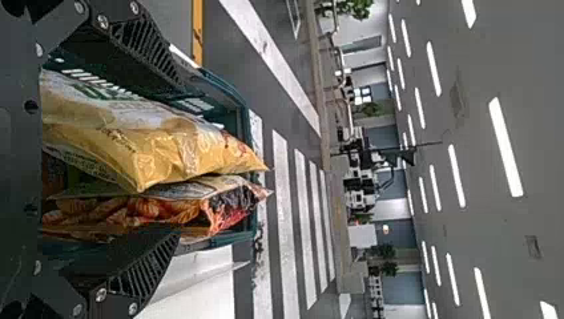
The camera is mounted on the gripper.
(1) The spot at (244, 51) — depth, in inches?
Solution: Somewhere near 115.3 in.
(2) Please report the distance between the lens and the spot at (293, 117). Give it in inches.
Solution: About 176.5 in from the camera.
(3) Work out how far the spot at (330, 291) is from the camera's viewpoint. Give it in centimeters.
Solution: It's roughly 534.7 cm from the lens.
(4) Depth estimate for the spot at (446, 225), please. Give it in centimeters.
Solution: Estimated at 730.1 cm.
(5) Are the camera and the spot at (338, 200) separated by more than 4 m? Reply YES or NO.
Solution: YES
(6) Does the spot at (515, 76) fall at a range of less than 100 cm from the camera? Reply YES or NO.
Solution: NO
